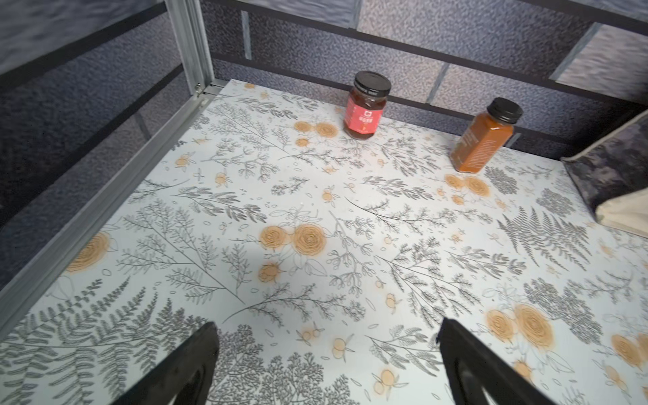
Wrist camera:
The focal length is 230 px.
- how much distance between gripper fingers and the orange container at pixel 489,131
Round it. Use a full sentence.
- The Euclidean distance from the gripper fingertips to the orange container at pixel 489,131 is 36 centimetres.
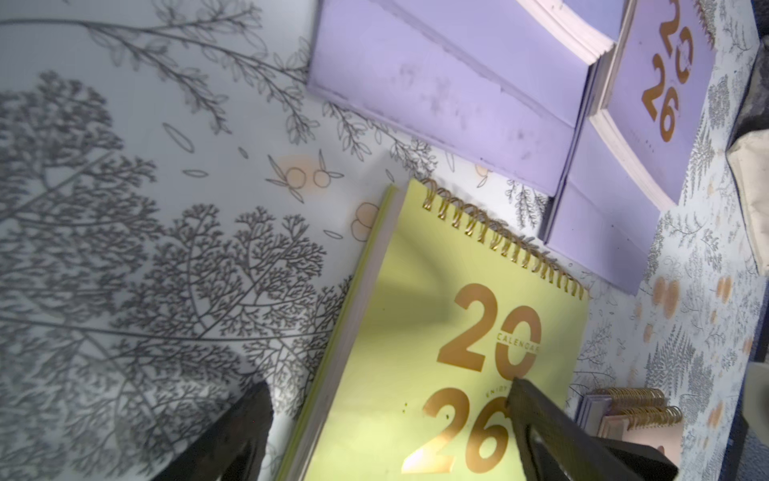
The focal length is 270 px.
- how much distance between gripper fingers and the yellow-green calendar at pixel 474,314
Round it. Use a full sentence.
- The Euclidean distance from the gripper fingertips to the yellow-green calendar at pixel 474,314 is 5 centimetres.
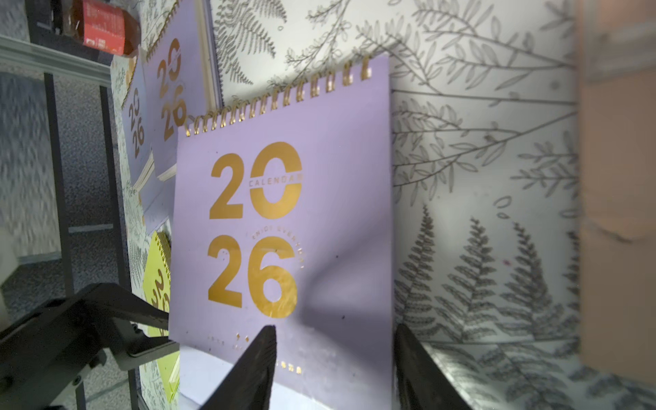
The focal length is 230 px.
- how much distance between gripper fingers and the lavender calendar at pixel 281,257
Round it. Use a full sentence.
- The Euclidean distance from the gripper fingertips to the lavender calendar at pixel 281,257 is 4 centimetres.
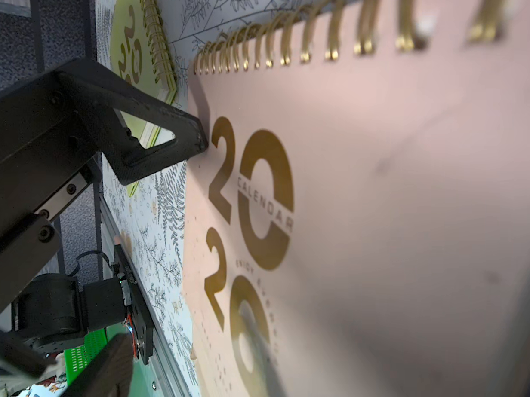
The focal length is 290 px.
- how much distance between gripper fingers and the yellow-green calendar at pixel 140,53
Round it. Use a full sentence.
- The Euclidean distance from the gripper fingertips to the yellow-green calendar at pixel 140,53 is 24 centimetres.
